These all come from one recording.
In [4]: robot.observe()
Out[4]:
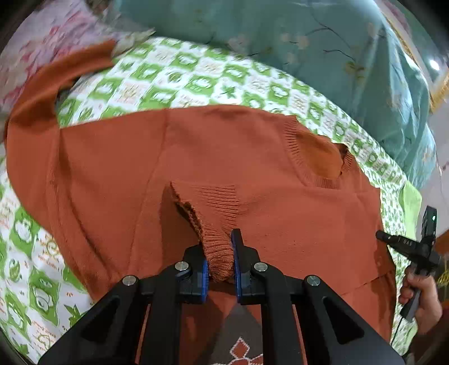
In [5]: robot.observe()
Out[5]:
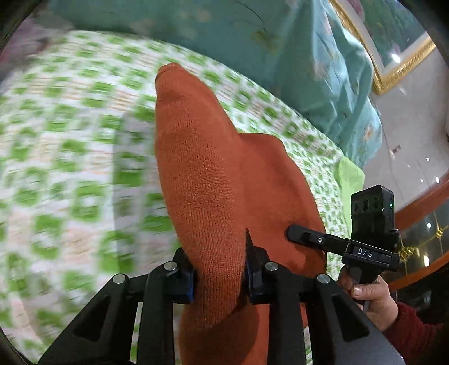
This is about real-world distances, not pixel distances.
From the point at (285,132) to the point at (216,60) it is 9.1 inches.
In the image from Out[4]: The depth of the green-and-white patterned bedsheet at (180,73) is 7.8 inches.
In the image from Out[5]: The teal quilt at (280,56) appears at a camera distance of 10.3 inches.
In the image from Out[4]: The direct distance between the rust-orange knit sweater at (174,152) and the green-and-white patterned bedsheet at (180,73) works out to 5.3 inches.
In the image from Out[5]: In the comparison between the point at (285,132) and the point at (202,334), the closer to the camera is the point at (202,334).
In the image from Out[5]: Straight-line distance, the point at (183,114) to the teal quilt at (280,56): 12.1 inches.
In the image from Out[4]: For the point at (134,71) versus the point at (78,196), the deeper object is the point at (134,71).
